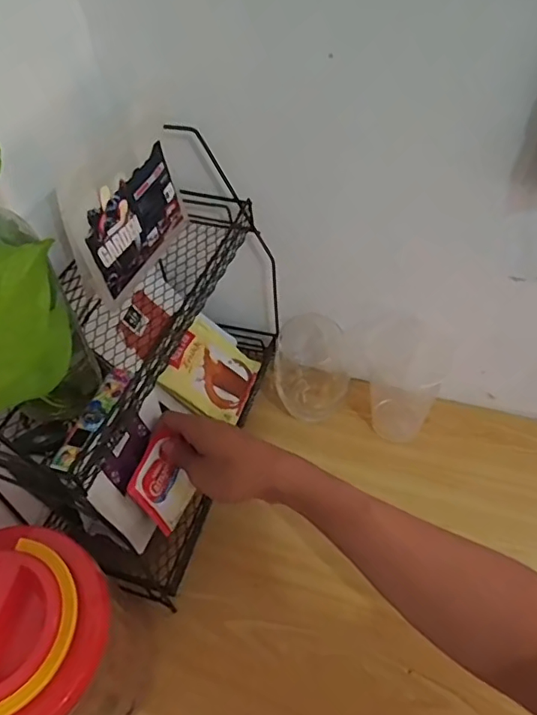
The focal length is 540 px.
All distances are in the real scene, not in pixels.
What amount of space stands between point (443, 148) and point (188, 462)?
34.0 cm

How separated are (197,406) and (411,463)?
0.242m

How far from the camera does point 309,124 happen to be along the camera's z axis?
48.5 centimetres

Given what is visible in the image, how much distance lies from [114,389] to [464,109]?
337mm

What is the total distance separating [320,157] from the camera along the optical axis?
0.497 m

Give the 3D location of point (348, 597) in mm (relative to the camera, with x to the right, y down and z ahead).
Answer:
(76, 228, 518)

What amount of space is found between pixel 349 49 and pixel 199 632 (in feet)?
1.724

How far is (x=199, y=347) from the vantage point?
0.603 meters

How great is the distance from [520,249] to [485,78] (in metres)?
0.146

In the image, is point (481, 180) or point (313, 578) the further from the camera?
point (313, 578)

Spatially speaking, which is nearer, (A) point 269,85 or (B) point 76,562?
(B) point 76,562

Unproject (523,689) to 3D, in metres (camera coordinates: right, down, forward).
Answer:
(0.163, 0.213, 0.349)

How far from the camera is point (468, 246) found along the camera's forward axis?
0.485m

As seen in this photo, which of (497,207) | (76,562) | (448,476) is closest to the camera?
(76,562)

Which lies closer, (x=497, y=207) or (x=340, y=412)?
(x=497, y=207)

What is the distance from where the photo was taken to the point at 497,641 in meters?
0.351

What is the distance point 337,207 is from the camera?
1.691 feet

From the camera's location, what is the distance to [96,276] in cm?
44.1

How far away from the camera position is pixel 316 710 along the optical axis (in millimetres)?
465

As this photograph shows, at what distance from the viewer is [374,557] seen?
1.337 ft

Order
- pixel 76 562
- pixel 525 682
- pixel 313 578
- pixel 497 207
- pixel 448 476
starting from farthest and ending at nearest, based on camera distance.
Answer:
pixel 448 476, pixel 313 578, pixel 497 207, pixel 76 562, pixel 525 682

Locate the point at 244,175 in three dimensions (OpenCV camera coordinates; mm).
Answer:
(-23, -174, 520)
